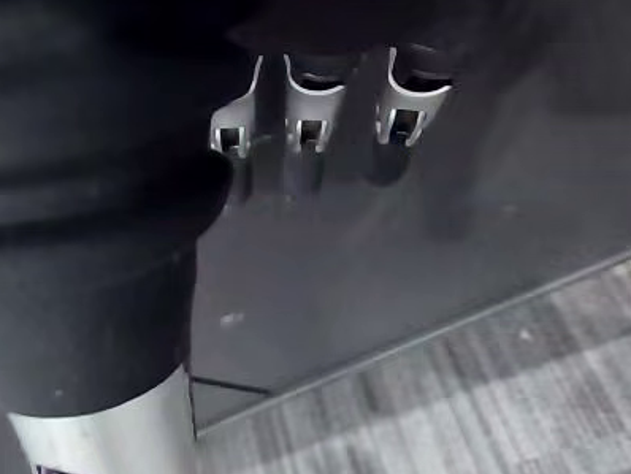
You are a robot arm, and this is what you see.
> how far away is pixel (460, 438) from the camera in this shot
~64.4 centimetres
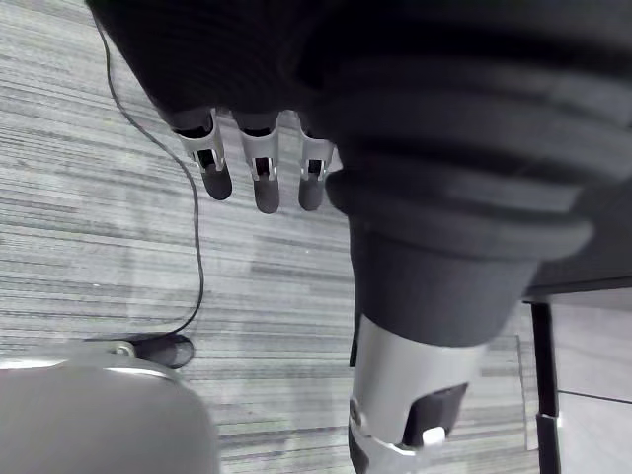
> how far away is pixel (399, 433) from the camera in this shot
~8.1 centimetres
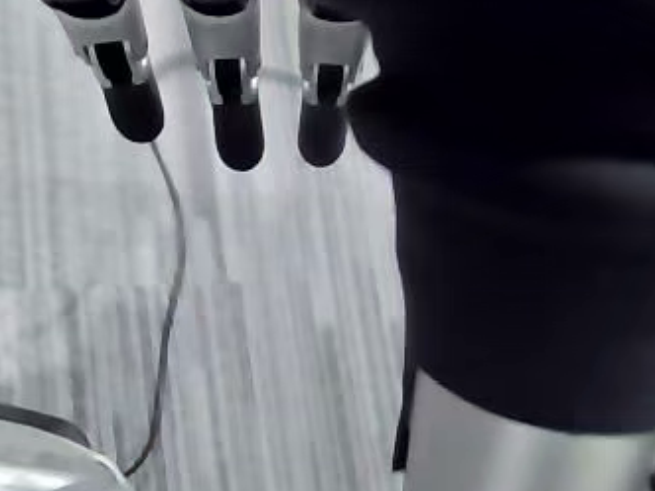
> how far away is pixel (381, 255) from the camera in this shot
~81.6 centimetres
